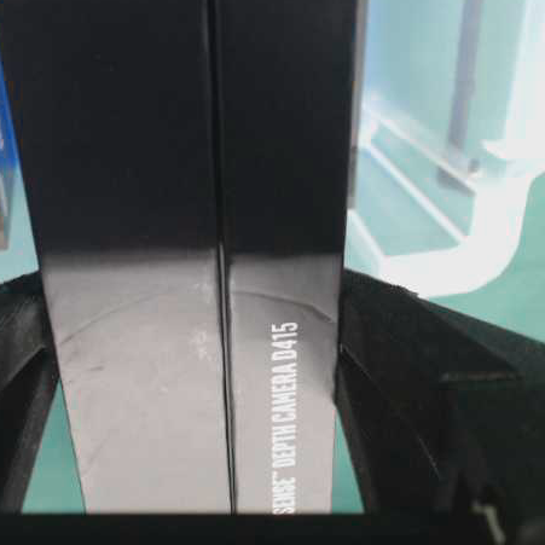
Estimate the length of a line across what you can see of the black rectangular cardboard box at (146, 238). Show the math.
True size ≈ 2.9 cm
Edge pixels: (36, 243), (216, 235)
Size in the image = √((216 − 36)² + (243 − 235)²) = 180 px
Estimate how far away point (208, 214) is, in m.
0.125
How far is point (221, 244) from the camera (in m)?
0.128
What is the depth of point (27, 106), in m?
0.114
